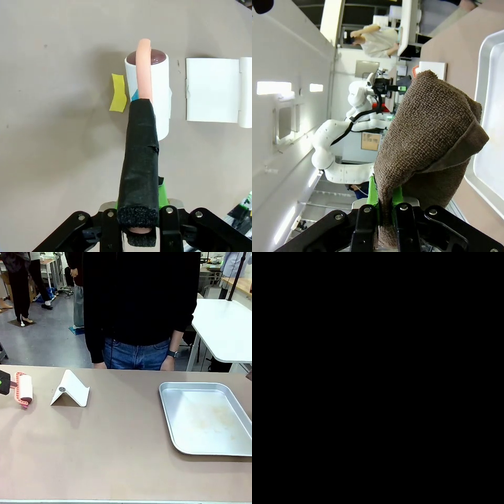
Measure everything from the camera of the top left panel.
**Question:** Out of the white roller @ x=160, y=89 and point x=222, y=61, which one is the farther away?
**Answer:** Point x=222, y=61.

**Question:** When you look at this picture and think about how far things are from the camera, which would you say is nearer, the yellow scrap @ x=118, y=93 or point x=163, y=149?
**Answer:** The yellow scrap @ x=118, y=93.

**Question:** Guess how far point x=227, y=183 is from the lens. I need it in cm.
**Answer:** ~43.4 cm.

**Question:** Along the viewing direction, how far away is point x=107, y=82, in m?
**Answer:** ~0.228 m.

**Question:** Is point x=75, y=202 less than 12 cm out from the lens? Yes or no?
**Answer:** No.

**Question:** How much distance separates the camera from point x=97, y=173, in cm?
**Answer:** ~24.7 cm.

